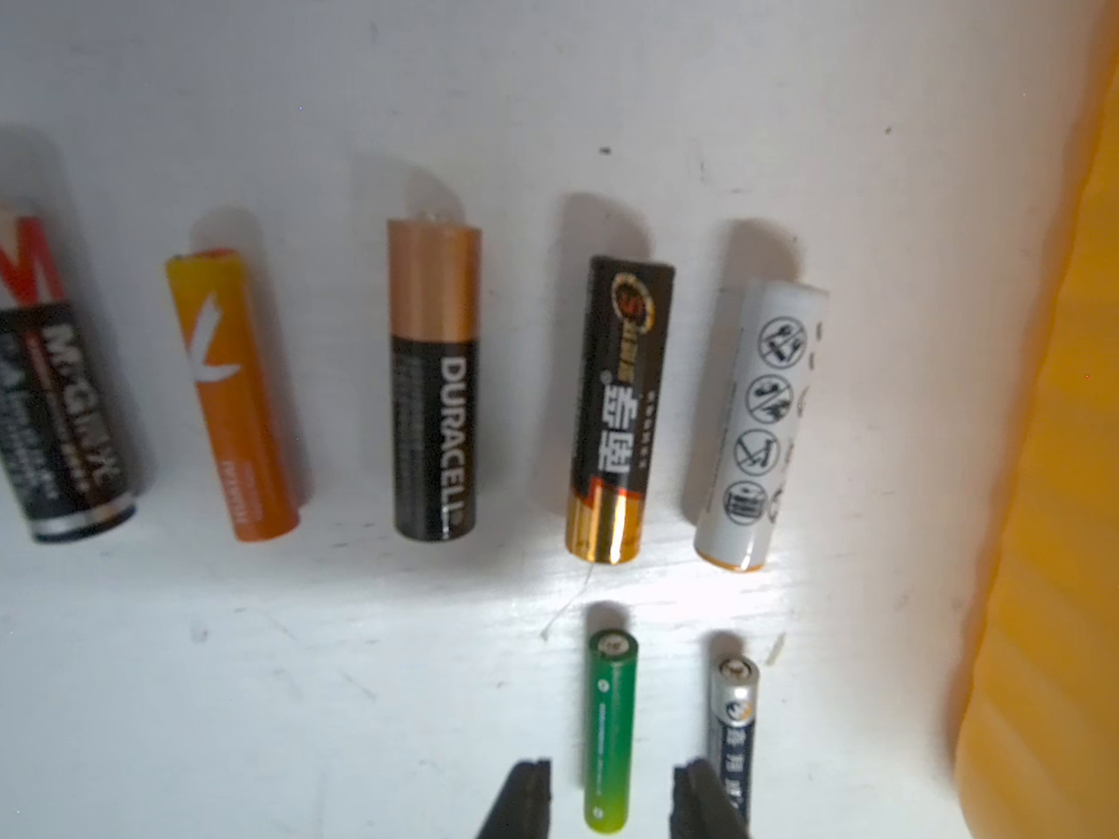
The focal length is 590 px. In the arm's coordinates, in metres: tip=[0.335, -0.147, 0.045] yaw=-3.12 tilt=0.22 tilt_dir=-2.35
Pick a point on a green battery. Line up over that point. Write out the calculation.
Green battery: pixel (609, 644)
Spot straight below the gripper: (598, 684)
Offset right in the picture: about 0.003 m
Offset up in the picture: about 0.006 m
Picture right, in the arm's axes = (cos(yaw), sin(yaw)) = (cos(-3.12), sin(-3.12)) = (-1.000, -0.022)
Picture up, in the arm's axes = (-sin(yaw), cos(yaw)) = (0.022, -1.000)
Move = offset right * picture right + offset up * picture up = 0.003 * (-1.000, -0.022) + 0.006 * (0.022, -1.000) = (-0.003, -0.006) m
Target = tip + move = (0.335, -0.147) + (-0.003, -0.006) = (0.332, -0.153) m
Distance to move = sqrt((-0.003)^2 + (-0.006)^2) = 0.007 m
Lined up to begin with (within 0.02 m)? 0.007 < 0.02, so yes
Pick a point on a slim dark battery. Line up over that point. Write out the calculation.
Slim dark battery: pixel (433, 248)
Spot straight below the gripper: (598, 684)
Offset right in the picture: about -0.023 m
Offset up in the picture: about 0.077 m
Picture right, in the arm's axes = (cos(yaw), sin(yaw)) = (cos(-3.12), sin(-3.12)) = (-1.000, -0.022)
Picture up, in the arm's axes = (-sin(yaw), cos(yaw)) = (0.022, -1.000)
Move = offset right * picture right + offset up * picture up = -0.023 * (-1.000, -0.022) + 0.077 * (0.022, -1.000) = (0.025, -0.076) m
Target = tip + move = (0.335, -0.147) + (0.025, -0.076) = (0.360, -0.223) m
Distance to move = sqrt(0.025^2 + (-0.076)^2) = 0.080 m
Lined up to begin with (within 0.02 m)? 0.080 >= 0.02, so no
